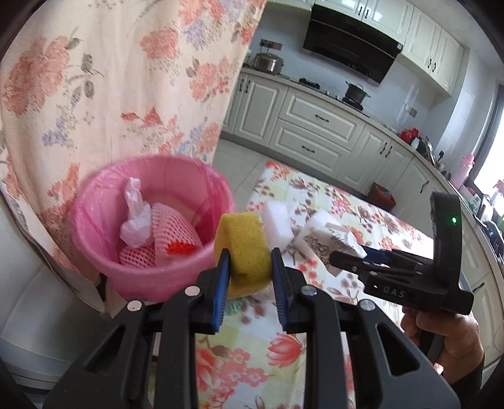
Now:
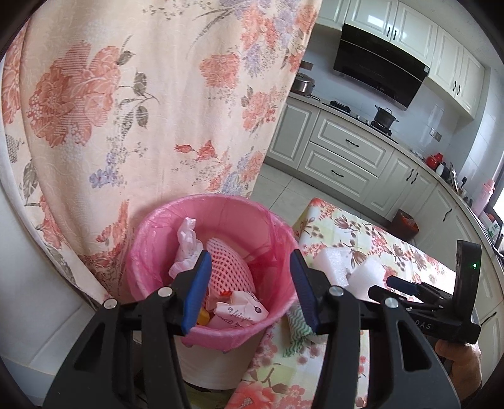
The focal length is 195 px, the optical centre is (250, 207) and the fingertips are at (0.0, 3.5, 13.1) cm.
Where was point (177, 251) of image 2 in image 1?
[127, 214]
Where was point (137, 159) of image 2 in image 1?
[86, 127]
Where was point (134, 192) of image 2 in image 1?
[85, 157]
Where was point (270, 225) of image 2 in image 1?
[206, 176]
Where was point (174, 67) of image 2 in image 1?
[116, 45]
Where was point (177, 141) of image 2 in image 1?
[122, 110]
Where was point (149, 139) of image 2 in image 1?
[96, 109]
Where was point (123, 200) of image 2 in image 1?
[73, 162]
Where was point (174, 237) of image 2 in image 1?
[123, 199]
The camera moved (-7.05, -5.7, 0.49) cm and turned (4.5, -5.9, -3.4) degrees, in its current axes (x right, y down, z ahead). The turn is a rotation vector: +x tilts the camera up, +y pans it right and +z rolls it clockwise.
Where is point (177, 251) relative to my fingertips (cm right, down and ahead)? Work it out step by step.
Match in image 1: (127, 214)
Lens distortion: too large to triangulate
Depth ≈ 34.2 cm
Right of the camera ≈ -13.8 cm
Down from the camera ≈ 8.3 cm
Offset = (right, down, depth) − fingertips = (-13.8, 8.3, 34.2) − (0.0, 3.5, 13.1) = (-13.8, 4.8, 21.1) cm
Would the fingertips close on that exact spot? no
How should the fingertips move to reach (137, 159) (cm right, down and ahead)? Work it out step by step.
Match in image 1: (86, 127)
Lens distortion: too large to triangulate
Depth ≈ 23.2 cm
Right of the camera ≈ -15.8 cm
Down from the camera ≈ -6.6 cm
Offset = (right, down, depth) − fingertips = (-15.8, -6.6, 23.2) − (0.0, 3.5, 13.1) = (-15.8, -10.1, 10.1) cm
Would the fingertips close on that exact spot? no
